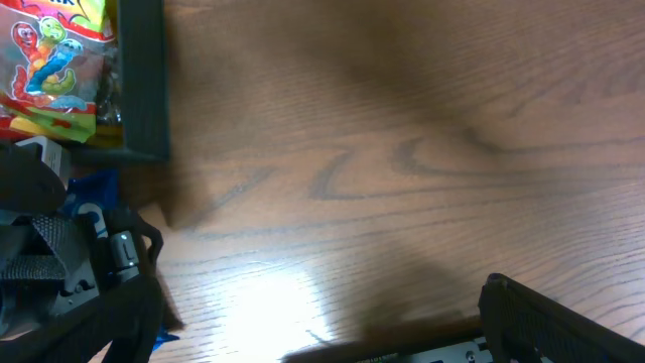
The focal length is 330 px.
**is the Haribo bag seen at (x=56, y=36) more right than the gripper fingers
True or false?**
False.

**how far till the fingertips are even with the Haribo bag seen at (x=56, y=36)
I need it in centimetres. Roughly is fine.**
That'd be 20 centimetres.

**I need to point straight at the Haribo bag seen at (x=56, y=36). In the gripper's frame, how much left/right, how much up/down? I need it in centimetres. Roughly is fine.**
Go 21 centimetres left and 7 centimetres up.

